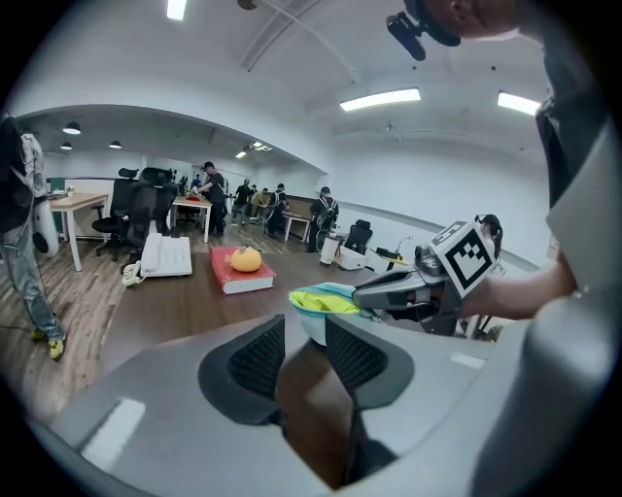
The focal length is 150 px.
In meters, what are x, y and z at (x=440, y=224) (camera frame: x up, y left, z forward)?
(0.385, -2.410, 2.086)

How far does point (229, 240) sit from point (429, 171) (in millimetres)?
4409

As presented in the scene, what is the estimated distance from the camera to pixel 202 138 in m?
3.84

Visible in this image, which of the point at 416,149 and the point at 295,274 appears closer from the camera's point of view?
the point at 295,274

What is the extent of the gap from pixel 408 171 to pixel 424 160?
388 mm

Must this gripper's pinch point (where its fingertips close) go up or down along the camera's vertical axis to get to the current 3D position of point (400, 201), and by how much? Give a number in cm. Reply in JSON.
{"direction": "up", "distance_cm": 95.9}

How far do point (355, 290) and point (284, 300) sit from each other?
0.29m

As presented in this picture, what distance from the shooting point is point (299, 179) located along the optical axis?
4701 millimetres

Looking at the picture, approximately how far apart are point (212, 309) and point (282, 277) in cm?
30.9

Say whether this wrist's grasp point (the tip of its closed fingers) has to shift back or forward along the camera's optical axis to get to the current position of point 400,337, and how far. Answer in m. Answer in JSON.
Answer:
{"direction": "back", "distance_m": 0.054}

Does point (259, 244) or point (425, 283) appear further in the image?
point (259, 244)

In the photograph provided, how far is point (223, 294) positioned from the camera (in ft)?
1.25

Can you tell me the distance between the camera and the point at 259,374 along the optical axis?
64 millimetres

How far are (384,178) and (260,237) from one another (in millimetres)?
3501

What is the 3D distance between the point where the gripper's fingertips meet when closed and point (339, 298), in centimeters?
12.4

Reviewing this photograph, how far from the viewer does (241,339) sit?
60 millimetres

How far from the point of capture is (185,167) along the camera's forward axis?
3.65m

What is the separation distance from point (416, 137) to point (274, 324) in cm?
379.1

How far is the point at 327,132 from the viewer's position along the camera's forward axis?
10.498 ft

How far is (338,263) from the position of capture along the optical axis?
91.7cm

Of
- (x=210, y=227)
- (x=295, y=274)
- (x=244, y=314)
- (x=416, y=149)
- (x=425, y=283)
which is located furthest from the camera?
(x=210, y=227)

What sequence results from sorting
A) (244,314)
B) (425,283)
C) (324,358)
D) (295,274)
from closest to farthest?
1. (425,283)
2. (324,358)
3. (244,314)
4. (295,274)

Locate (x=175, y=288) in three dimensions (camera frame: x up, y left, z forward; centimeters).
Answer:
(-12.2, 37.4, 32.4)

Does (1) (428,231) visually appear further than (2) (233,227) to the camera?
No

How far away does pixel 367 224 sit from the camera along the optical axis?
3.15 m

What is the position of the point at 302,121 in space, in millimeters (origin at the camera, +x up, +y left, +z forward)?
(2823, 96, 2730)

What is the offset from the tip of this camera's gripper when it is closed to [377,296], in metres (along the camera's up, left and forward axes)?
(-0.015, -0.087, 0.071)
